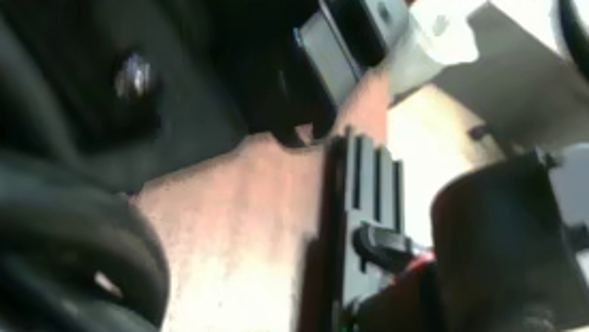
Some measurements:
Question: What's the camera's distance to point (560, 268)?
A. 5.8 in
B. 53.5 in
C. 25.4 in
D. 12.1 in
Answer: D.

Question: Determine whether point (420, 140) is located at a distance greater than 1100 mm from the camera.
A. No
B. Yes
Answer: B.

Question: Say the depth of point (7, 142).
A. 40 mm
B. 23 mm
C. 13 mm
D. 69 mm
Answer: D.

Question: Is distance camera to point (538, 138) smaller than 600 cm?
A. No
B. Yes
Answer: B.

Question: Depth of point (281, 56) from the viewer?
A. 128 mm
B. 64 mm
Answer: A.

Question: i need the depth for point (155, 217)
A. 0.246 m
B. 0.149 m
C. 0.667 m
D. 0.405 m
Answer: D.

